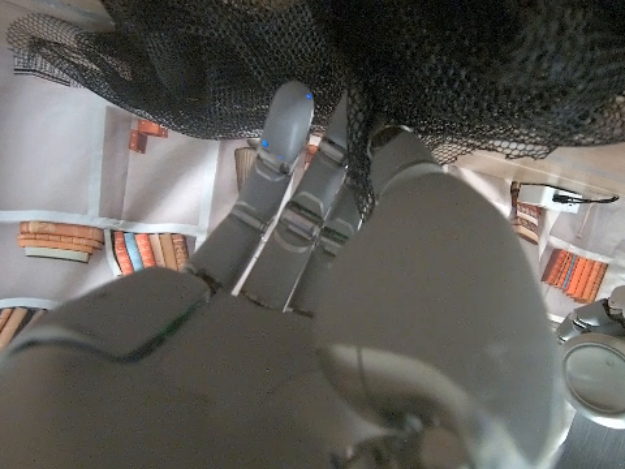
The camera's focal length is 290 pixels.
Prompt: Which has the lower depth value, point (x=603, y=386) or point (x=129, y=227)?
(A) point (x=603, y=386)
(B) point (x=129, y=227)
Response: A

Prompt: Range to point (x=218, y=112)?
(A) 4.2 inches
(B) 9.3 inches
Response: B

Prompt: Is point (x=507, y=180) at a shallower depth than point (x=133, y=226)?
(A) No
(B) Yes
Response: A

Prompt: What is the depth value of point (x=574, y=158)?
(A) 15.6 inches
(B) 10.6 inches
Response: A

